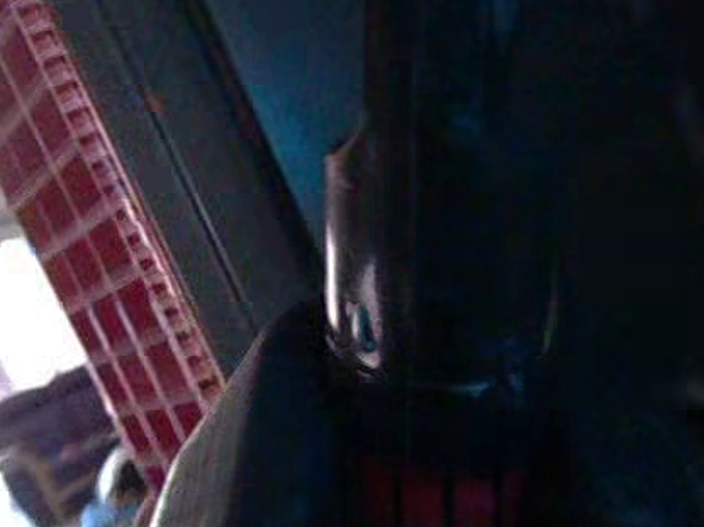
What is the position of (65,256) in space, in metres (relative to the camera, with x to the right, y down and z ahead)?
(-0.247, -0.006, 0.602)

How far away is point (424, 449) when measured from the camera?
0.064 meters

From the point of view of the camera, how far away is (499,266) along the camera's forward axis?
6.0cm

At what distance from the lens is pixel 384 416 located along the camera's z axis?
0.065m

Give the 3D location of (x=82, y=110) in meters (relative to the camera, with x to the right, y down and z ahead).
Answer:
(-0.204, -0.116, 0.529)

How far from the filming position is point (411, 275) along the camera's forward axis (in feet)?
0.199

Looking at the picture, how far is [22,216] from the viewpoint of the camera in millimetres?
613

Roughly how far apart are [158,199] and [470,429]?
1.585 feet

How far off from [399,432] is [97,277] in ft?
1.862

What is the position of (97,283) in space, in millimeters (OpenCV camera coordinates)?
(-216, 17, 592)

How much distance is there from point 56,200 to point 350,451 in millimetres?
575

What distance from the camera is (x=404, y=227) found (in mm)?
60

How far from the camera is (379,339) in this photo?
0.209ft

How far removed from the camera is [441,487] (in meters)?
0.065

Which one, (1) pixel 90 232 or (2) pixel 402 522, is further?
(1) pixel 90 232

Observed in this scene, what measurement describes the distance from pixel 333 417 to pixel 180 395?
535 mm

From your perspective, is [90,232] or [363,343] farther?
[90,232]

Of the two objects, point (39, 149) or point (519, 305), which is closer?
point (519, 305)

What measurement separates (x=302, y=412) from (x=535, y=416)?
0.072ft

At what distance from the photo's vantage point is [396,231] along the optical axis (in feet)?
0.199
